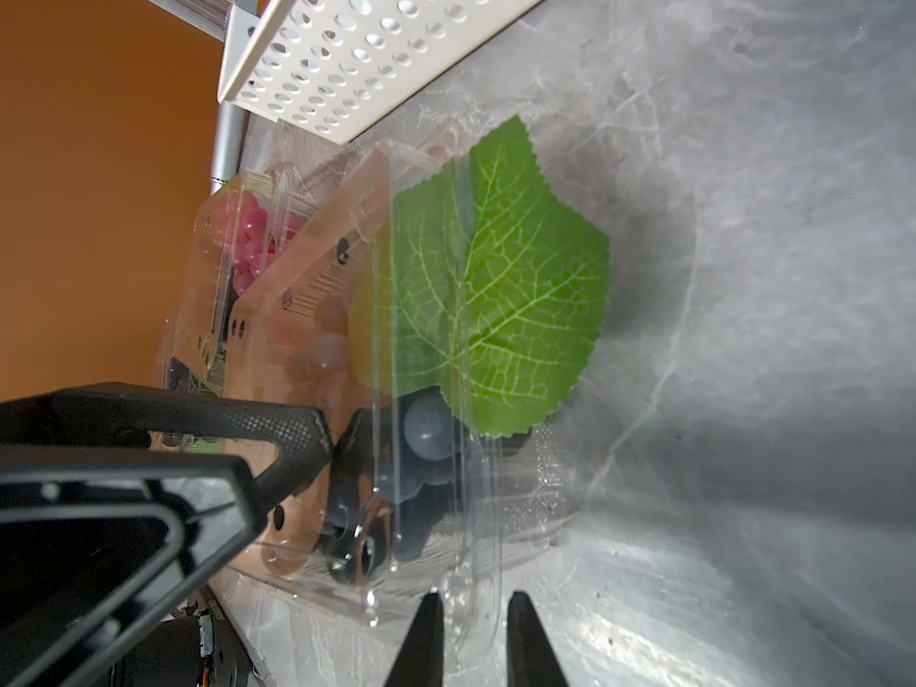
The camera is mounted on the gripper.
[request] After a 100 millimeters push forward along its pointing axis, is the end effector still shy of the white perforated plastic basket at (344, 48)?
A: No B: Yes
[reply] B
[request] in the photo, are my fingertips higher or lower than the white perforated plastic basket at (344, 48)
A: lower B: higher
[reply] A
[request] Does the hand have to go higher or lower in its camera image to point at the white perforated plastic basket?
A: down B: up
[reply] B
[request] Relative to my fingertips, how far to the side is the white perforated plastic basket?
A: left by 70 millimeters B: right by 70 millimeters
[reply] A
